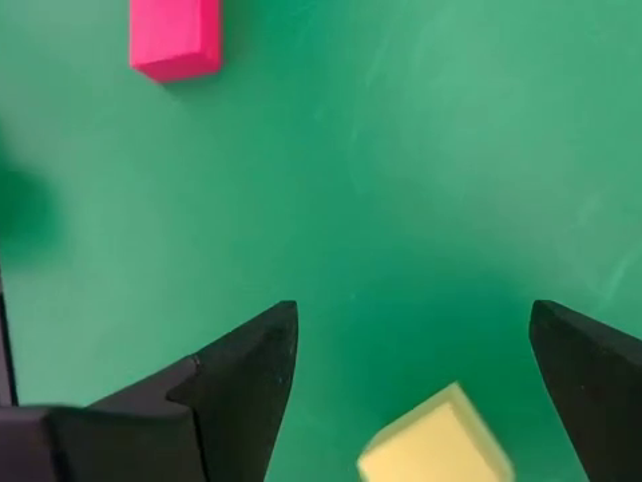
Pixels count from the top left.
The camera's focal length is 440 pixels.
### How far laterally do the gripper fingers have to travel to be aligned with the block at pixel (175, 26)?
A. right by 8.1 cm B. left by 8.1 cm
B.

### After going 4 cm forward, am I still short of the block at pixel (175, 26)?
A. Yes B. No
A.

